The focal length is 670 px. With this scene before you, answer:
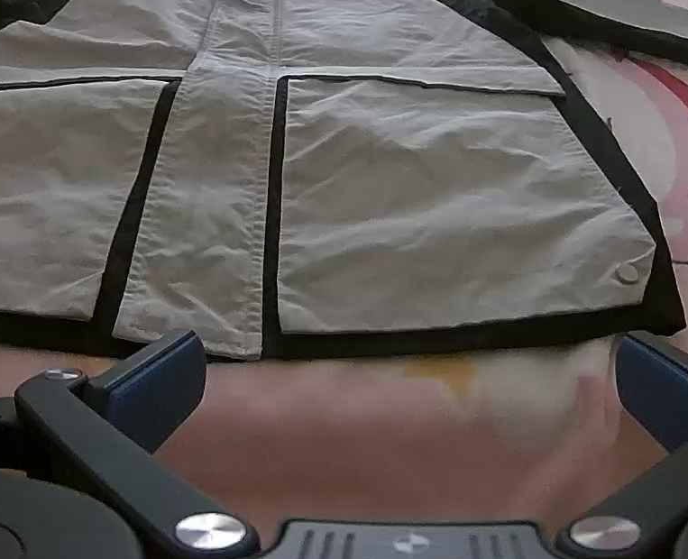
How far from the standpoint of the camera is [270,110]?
397 mm

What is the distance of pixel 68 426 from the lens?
80 mm

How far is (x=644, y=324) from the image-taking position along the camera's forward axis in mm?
283

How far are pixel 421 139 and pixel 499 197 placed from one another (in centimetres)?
6.5

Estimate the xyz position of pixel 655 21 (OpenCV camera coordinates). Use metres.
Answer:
(0.332, -0.270, 0.618)

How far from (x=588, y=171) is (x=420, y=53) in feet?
0.68

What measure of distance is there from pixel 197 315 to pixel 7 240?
0.367ft

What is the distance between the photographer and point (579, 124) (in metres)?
0.42

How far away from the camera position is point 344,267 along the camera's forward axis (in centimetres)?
31.1

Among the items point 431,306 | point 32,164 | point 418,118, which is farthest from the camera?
point 418,118

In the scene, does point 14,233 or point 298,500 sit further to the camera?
point 14,233

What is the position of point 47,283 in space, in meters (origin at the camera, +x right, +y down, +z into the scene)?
(-0.135, 0.005, 0.284)

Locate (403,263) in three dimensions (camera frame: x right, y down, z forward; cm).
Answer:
(2.8, -0.7, 31.3)

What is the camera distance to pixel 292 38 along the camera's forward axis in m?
0.52

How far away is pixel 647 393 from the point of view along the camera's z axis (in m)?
0.12

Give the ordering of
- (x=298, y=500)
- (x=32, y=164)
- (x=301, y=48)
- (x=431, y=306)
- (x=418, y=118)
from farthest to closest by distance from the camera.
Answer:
(x=301, y=48), (x=418, y=118), (x=32, y=164), (x=431, y=306), (x=298, y=500)

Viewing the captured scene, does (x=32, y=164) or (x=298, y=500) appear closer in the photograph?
(x=298, y=500)

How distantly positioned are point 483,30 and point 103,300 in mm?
435

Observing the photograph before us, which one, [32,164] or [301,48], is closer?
[32,164]

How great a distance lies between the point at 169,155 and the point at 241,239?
0.08 meters

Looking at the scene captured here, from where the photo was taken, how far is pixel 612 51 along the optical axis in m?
0.58

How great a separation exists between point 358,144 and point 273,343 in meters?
0.15

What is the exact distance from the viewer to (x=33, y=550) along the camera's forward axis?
0.06 m
